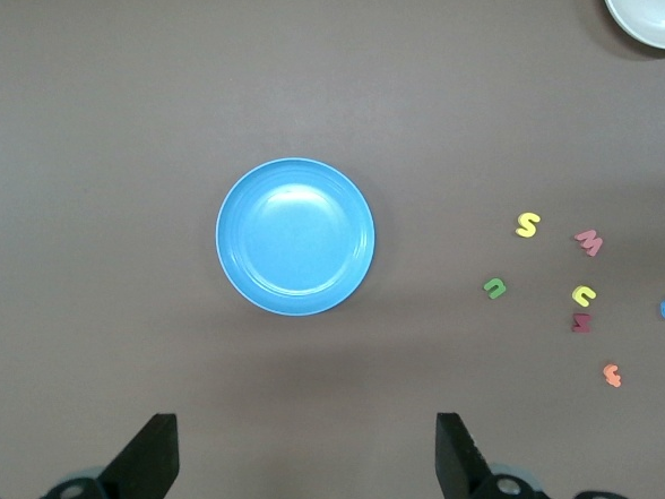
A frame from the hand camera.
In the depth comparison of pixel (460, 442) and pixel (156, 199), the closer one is pixel (460, 442).
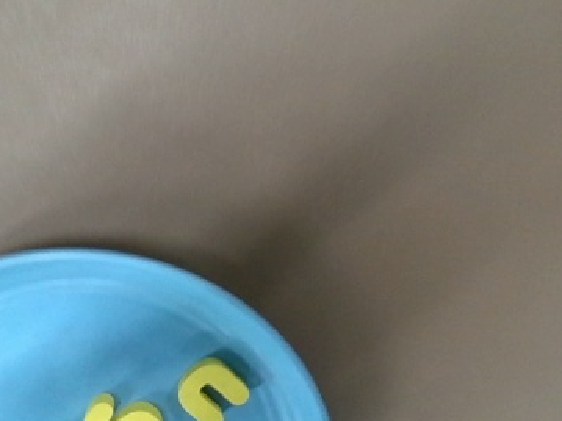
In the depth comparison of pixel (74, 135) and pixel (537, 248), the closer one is pixel (74, 135).
